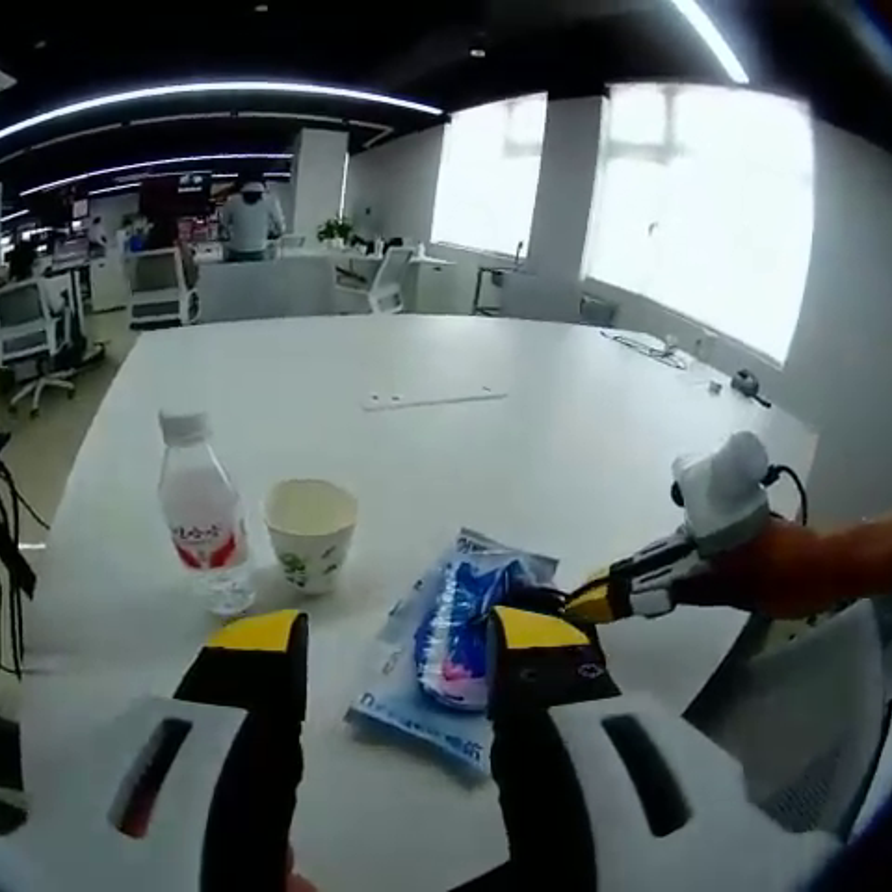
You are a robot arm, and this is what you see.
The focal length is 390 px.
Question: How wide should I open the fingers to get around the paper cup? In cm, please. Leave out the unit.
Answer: 5.9

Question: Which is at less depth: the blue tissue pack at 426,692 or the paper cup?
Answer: blue tissue pack

